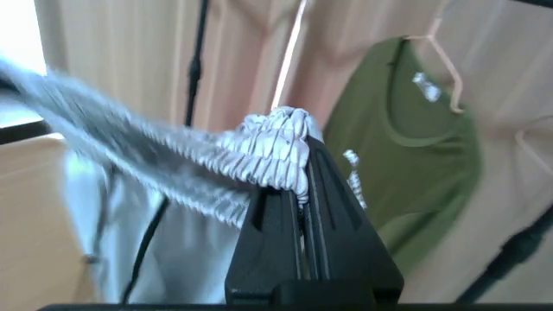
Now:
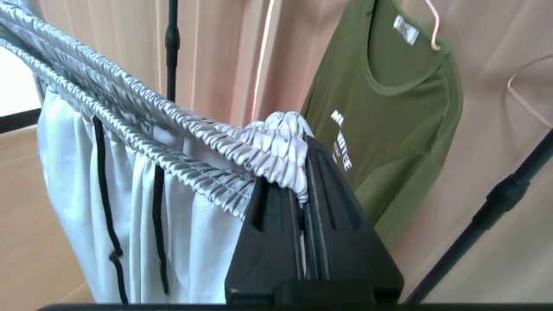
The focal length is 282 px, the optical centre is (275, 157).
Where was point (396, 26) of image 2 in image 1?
[416, 81]
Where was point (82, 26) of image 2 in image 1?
[105, 48]
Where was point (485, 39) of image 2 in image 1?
[496, 92]
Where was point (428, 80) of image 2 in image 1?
[448, 140]
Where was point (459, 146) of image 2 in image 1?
hidden
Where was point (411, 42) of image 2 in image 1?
[431, 100]
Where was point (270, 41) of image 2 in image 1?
[288, 77]
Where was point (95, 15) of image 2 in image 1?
[119, 40]
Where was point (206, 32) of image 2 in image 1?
[227, 64]
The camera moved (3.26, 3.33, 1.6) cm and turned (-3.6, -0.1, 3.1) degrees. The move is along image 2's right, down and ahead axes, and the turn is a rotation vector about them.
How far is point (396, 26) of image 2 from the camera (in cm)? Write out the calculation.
Match in image 1: (416, 81)
Lens distortion: small
Corrected for the turn = (416, 81) rotated by (3.6, 0.1, -3.1) degrees = (415, 54)
Shift in y = 54 − 26 = 28 px
Pixels from centre = 54 − 157 = -103 px
Depth = (focal length × move down − pixels from centre × move ahead) ÷ shift = (282 × 3.33 − (-103) × 1.6) ÷ 28 = (939.06 − (-164.8)) ÷ 28 = 1103.86 ÷ 28 = 39.4 cm
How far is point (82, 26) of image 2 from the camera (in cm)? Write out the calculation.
Match in image 1: (105, 48)
Lens distortion: small
Corrected for the turn = (105, 48) rotated by (3.6, 0.1, -3.1) degrees = (95, 37)
Shift in x = 95 − 82 = 13 px
Pixels from centre = 95 − 275 = -180 px
Depth = (focal length × move right − pixels from centre × move ahead) ÷ shift = (282 × 3.26 − (-180) × 1.6) ÷ 13 = (919.32 − (-288)) ÷ 13 = 1207.32 ÷ 13 = 92.9 cm
